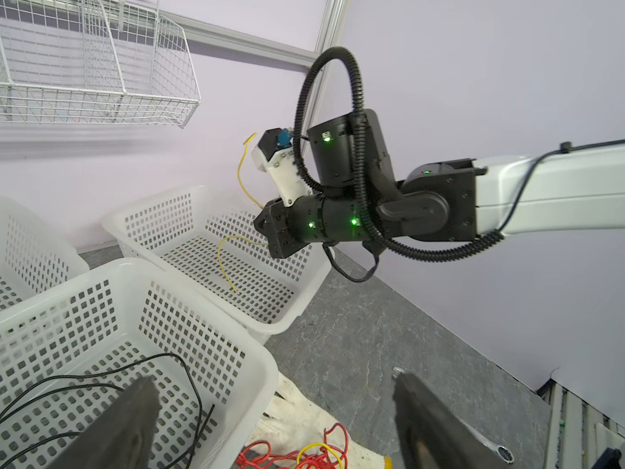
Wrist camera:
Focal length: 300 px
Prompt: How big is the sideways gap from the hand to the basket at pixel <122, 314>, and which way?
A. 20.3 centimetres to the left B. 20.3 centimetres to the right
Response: A

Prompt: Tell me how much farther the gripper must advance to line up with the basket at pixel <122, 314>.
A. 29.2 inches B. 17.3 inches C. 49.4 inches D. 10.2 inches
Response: D

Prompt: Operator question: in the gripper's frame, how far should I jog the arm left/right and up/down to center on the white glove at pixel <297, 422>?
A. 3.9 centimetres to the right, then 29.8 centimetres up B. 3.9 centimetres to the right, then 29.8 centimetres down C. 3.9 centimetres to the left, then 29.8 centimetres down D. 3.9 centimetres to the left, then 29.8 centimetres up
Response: B

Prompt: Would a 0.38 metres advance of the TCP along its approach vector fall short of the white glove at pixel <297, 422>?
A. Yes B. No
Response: B

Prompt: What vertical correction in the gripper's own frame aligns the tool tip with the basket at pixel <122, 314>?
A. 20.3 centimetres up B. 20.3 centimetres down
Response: B

